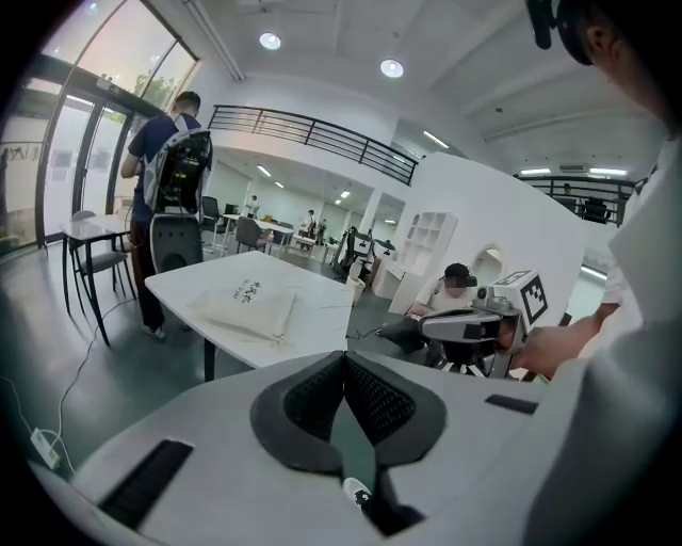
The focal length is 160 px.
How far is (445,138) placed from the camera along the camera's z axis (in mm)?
3753

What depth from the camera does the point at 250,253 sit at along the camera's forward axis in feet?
3.05

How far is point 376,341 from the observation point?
177.7cm

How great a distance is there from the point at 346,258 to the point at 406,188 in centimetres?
303.1

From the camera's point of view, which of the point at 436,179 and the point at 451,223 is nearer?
the point at 451,223

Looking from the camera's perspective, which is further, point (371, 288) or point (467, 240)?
point (371, 288)

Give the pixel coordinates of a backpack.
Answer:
(177, 172)

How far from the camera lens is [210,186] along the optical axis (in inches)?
165.54

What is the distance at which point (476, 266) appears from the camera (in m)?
1.84

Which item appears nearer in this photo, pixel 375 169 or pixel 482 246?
pixel 482 246

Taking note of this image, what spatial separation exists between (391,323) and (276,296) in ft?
7.09

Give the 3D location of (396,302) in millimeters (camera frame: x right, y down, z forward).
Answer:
(921, 515, 2611)

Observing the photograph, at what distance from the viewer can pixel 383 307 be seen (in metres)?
2.79

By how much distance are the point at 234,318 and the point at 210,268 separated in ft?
1.28

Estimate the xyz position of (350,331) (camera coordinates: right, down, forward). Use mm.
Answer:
(90, 697, 1822)

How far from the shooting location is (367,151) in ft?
12.29

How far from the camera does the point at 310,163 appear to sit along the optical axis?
3680 mm

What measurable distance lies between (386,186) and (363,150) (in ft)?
3.78
